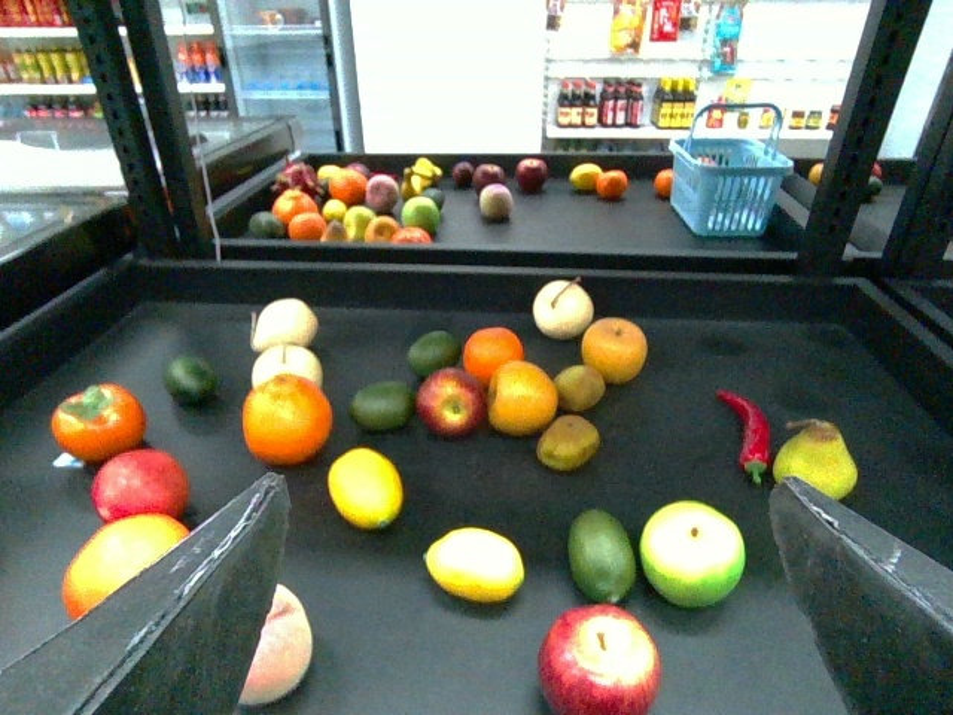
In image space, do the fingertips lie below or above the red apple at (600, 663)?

above

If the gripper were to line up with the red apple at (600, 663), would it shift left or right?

right

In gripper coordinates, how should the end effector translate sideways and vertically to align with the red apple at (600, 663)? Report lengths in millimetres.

right 78 millimeters, down 312 millimeters

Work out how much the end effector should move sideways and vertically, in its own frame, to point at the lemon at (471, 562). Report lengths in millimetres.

left 13 millimeters, down 333 millimeters

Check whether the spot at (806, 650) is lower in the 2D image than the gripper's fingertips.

yes

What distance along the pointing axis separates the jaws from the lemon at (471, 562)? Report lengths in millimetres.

about 281 millimeters

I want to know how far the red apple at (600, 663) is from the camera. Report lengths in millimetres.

about 407 millimeters

